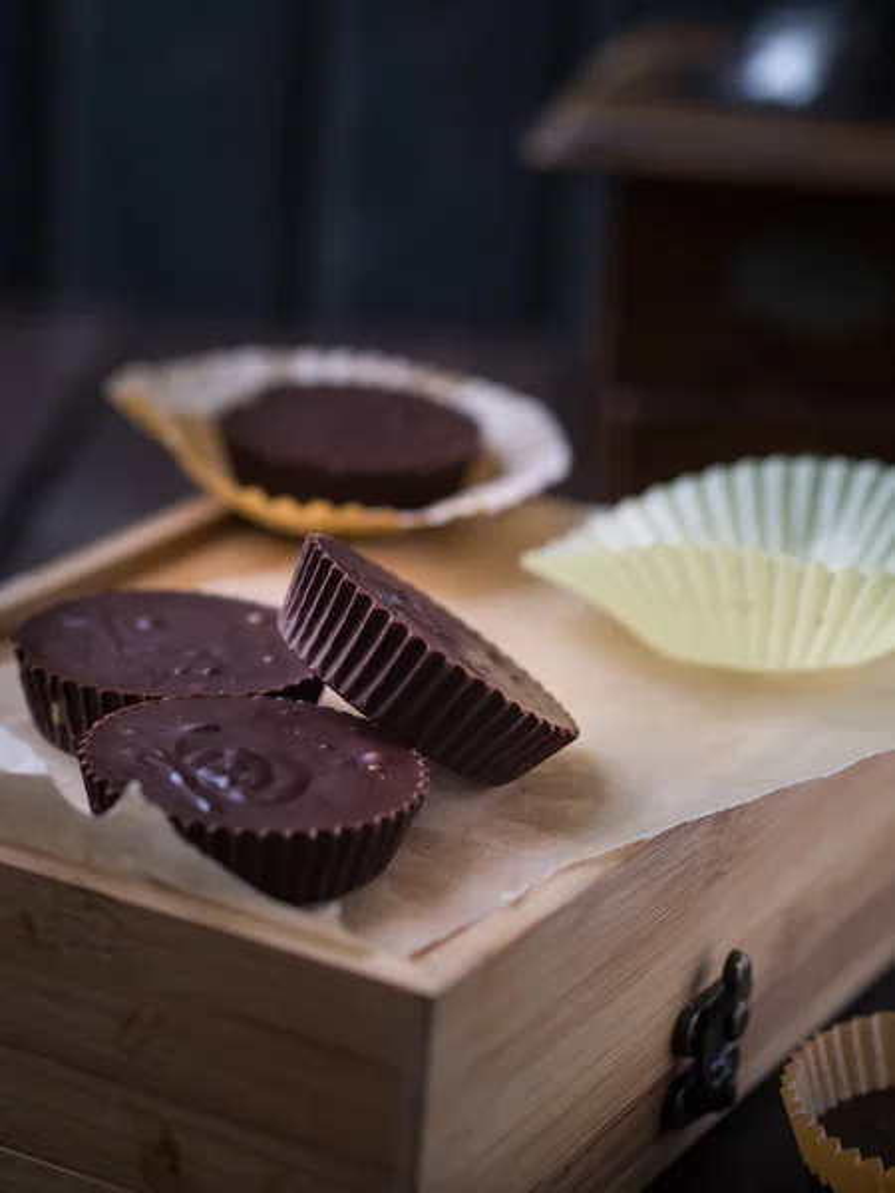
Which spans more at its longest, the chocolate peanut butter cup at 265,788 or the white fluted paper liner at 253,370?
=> The white fluted paper liner
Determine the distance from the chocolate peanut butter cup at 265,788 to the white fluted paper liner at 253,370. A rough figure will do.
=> 9 inches
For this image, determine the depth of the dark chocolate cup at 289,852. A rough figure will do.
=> 16 inches
